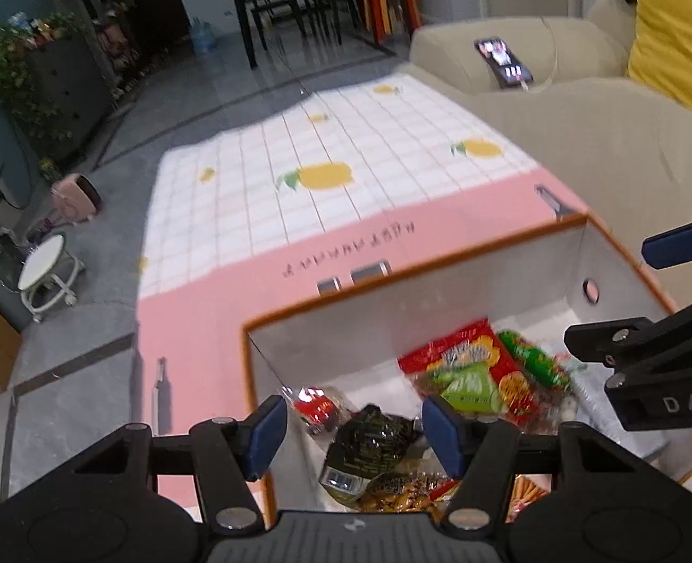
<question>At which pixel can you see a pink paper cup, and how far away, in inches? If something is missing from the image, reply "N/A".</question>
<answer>N/A</answer>
<question>Where in the image do you see a dark green pack, and how far from the camera (in inches)? If something is missing from the image, reply "N/A".</question>
<answer>(x=371, y=440), 11 in</answer>
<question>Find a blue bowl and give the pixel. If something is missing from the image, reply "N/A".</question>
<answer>N/A</answer>
<question>Where in the image can you see a red bag? If something is missing from the image, reply "N/A".</question>
<answer>(x=464, y=352)</answer>
<question>depth of the phone
Use inches. A rough figure will do. If something is missing from the image, reply "N/A".</question>
<answer>About 29 in from the camera.</answer>
